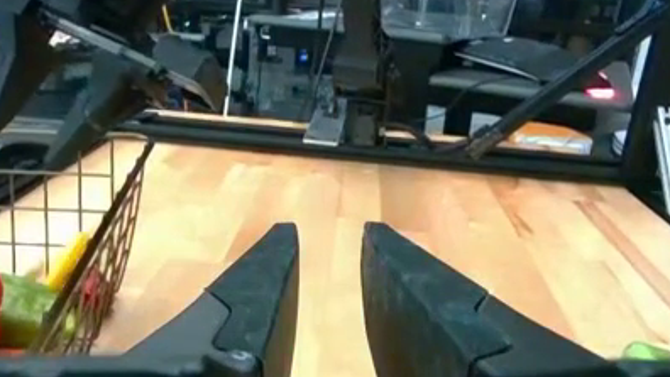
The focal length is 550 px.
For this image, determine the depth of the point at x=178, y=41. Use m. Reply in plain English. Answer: Somewhere near 0.300 m.
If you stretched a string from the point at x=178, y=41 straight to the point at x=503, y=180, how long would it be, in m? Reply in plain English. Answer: Around 0.537 m.
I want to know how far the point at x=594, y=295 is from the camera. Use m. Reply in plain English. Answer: It's about 0.487 m away.
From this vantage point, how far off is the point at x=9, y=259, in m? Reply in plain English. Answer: 0.439 m, roughly.
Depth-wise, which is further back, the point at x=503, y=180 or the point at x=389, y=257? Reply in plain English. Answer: The farther one is the point at x=503, y=180.
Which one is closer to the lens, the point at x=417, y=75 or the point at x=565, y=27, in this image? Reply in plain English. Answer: The point at x=417, y=75, I think.
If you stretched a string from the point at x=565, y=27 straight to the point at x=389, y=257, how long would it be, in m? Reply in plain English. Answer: Estimated: 3.844 m.
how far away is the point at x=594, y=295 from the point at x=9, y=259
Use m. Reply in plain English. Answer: My estimate is 0.493 m.
